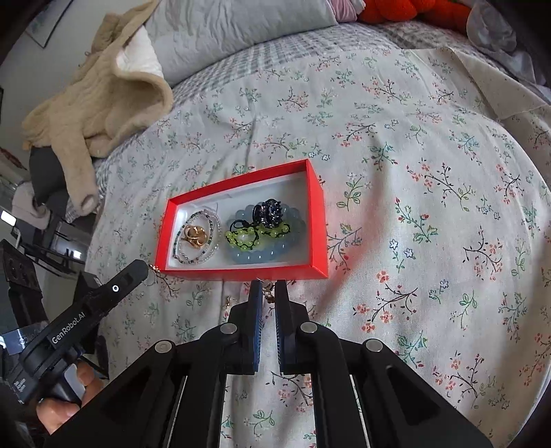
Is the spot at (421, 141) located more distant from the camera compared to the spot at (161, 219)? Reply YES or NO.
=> NO.
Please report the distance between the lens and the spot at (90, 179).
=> Approx. 63.2 cm.
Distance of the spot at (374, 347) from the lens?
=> Approx. 6.4 cm.
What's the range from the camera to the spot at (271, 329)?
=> Approx. 18.4 cm.
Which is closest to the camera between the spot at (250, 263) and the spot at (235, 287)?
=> The spot at (250, 263).
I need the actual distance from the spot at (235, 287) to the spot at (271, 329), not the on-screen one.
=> Approx. 6.6 cm.
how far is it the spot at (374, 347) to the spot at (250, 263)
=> Approx. 12.8 cm.
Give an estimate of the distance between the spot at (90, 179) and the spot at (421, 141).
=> Approx. 103.9 cm.
